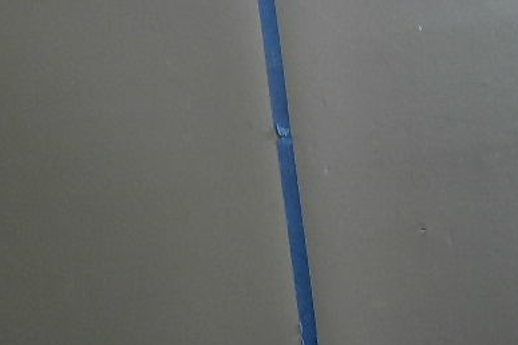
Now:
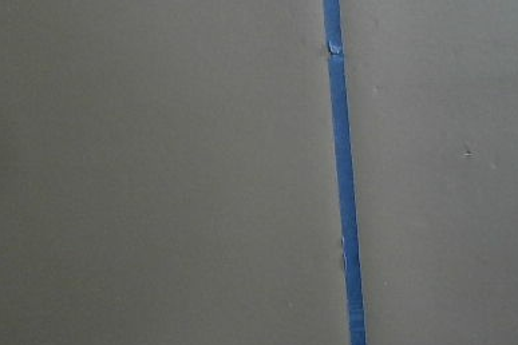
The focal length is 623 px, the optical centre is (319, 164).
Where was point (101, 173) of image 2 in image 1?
[46, 271]
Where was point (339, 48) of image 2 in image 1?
[287, 131]
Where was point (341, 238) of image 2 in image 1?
[299, 324]
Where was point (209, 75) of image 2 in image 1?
[154, 165]
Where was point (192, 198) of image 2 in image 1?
[142, 292]
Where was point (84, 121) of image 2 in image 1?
[26, 218]
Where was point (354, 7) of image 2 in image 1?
[300, 88]
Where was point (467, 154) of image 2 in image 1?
[423, 231]
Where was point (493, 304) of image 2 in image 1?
out of view
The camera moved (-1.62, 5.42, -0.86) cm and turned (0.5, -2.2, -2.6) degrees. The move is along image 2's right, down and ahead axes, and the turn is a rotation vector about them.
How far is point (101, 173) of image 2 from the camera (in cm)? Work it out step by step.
Match in image 1: (46, 271)
Lens distortion: small
Corrected for the turn = (46, 271) rotated by (-0.5, 2.2, 2.6) degrees = (69, 263)
Disparity in y = 263 − 173 = 90 px
Pixels from centre = 263 − 164 = 99 px
Depth = (focal length × move down − pixels from centre × move ahead) / disparity = (623 × 5.42 − 99 × (-0.86)) / 90 = (3376.66 − (-85.14)) / 90 = 3461.8 / 90 = 38.5 cm
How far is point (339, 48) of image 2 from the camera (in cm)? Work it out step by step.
Match in image 1: (287, 131)
Lens distortion: small
Corrected for the turn = (287, 131) rotated by (-0.5, 2.2, 2.6) degrees = (312, 136)
Disparity in y = 136 − 48 = 88 px
Pixels from centre = 136 − 164 = -28 px
Depth = (focal length × move down − pixels from centre × move ahead) / disparity = (623 × 5.42 − (-28) × (-0.86)) / 88 = (3376.66 − 24.08) / 88 = 3352.58 / 88 = 38.1 cm
